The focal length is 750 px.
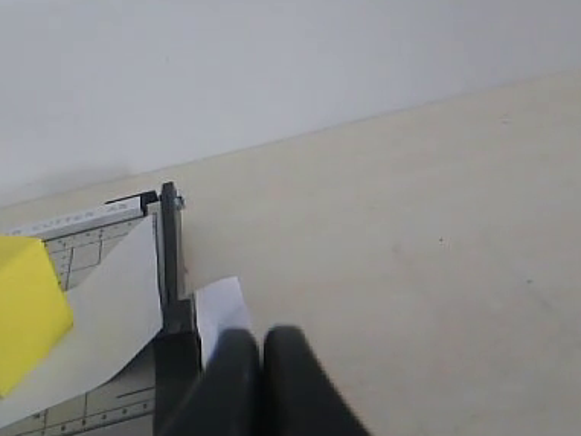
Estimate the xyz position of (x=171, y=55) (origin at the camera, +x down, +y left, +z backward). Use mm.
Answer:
(-141, 103, -642)

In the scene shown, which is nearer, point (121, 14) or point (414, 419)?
point (414, 419)

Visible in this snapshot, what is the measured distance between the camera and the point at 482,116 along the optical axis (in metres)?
0.664

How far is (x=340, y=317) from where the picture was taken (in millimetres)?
468

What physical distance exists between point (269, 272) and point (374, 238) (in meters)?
0.078

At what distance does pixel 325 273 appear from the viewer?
50.9cm

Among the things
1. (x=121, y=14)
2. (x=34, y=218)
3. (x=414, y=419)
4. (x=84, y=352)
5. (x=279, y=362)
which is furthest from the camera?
(x=34, y=218)

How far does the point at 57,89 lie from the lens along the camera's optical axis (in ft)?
2.110

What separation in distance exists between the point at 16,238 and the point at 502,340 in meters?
0.278

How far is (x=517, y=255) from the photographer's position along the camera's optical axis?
1.606 feet

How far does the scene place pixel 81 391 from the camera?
396mm

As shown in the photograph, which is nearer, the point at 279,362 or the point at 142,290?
the point at 279,362

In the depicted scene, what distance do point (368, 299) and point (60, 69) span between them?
342 millimetres

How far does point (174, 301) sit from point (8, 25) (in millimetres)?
329

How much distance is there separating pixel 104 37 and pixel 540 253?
1.268 ft

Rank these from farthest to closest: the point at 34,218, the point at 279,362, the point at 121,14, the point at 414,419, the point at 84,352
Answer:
the point at 34,218 → the point at 121,14 → the point at 84,352 → the point at 414,419 → the point at 279,362

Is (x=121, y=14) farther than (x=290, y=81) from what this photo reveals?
No

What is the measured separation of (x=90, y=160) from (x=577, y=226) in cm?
41.5

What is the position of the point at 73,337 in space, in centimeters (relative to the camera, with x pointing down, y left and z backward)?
(6.9, 12.5, -43.7)

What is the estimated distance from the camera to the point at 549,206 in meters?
0.529

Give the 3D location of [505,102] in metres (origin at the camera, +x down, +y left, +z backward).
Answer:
(-0.103, -0.192, -0.679)

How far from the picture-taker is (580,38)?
2.265 ft

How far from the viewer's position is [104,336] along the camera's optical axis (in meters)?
0.428
